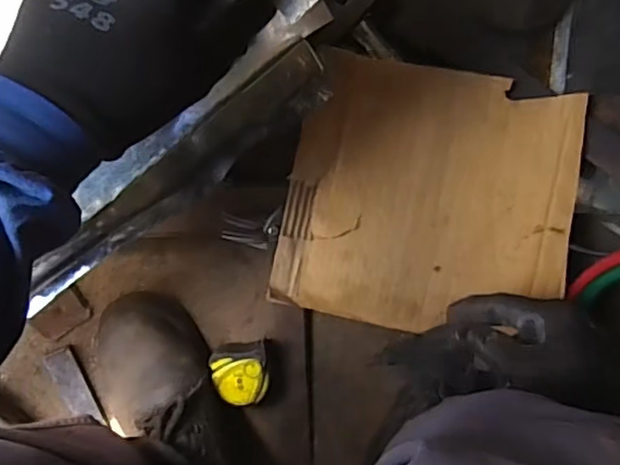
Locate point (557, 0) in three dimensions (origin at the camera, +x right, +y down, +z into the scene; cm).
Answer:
(24.5, -22.9, 58.0)

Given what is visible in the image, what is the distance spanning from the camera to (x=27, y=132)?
258 millimetres

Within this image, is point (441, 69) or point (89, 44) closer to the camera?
point (89, 44)

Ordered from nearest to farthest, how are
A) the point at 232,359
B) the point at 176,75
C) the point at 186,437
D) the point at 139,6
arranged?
the point at 139,6
the point at 176,75
the point at 186,437
the point at 232,359

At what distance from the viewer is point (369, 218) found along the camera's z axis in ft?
1.945

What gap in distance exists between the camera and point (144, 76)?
11.40 inches

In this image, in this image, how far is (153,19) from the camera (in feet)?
0.917

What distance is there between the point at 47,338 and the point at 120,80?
1.613 ft

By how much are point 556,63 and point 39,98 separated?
518mm

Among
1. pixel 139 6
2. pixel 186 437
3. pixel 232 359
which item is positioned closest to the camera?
pixel 139 6

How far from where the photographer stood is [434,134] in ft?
1.918

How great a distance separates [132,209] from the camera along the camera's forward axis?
50.6cm

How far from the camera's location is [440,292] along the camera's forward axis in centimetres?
58.7

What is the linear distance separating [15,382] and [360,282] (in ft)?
1.388

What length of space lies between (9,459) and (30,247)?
0.668 feet

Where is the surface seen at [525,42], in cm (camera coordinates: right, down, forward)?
(22.1, -19.5, 60.1)

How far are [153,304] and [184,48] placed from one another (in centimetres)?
39.3

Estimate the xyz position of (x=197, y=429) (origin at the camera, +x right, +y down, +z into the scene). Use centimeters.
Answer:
(-11.3, 19.7, 58.6)

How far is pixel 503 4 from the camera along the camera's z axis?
0.603 m

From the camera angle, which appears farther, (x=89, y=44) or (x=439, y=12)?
(x=439, y=12)

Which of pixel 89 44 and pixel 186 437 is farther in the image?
pixel 186 437

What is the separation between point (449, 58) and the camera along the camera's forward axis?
60.9cm

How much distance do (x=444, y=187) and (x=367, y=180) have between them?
0.253 ft
